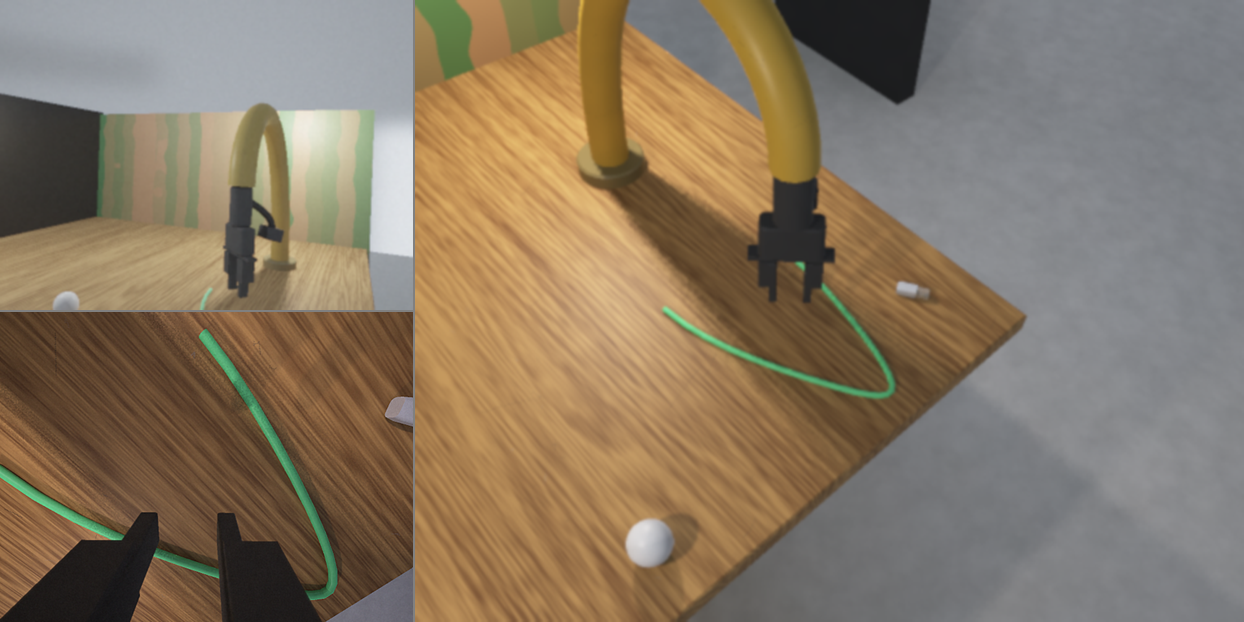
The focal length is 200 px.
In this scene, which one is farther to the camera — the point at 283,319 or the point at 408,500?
the point at 408,500

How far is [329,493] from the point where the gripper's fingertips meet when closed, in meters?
0.116

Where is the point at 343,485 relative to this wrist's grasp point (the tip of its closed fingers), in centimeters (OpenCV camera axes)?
(11.3, -1.7, 4.9)

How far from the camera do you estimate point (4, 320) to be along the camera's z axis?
12.5 centimetres

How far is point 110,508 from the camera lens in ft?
0.515

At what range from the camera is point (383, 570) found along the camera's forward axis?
0.171 metres

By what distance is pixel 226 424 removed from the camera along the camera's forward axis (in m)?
0.140

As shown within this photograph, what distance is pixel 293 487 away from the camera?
15.2 cm

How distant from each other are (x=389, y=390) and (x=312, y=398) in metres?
0.052

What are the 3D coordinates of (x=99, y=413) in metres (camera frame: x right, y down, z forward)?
(-0.075, -0.037, 0.139)

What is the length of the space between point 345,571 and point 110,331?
255 millimetres

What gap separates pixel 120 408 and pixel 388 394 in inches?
7.19

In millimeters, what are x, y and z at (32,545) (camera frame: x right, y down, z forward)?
(-145, 65, 166)

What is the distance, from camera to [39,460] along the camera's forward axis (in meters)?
0.147

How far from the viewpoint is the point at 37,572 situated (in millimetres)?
173

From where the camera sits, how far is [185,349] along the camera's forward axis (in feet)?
0.421

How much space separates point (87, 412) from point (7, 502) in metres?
0.100

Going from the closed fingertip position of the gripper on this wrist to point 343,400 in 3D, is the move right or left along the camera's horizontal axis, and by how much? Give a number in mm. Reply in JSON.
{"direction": "right", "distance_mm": 102}

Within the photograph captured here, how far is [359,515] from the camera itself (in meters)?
0.157

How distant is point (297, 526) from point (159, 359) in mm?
160

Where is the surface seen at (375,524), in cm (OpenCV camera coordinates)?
(13.5, 4.6, 15.9)

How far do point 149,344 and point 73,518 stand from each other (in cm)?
13.7

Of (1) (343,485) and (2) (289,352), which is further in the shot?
(1) (343,485)
